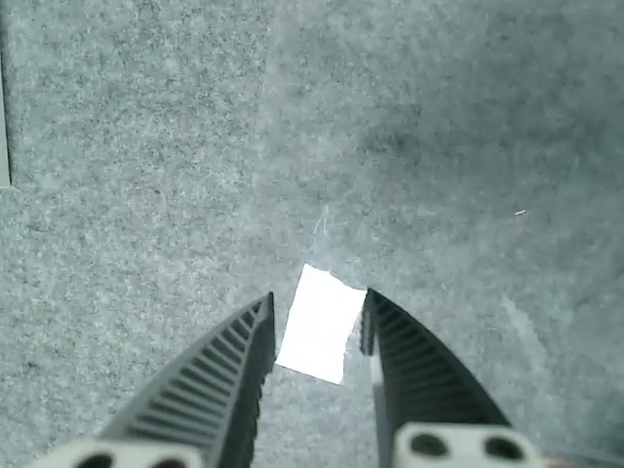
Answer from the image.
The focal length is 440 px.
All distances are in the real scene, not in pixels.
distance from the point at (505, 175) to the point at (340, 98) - 8 cm
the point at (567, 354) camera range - 19 cm
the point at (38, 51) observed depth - 21 cm
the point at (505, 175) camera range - 18 cm
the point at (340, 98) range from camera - 19 cm
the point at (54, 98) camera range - 21 cm
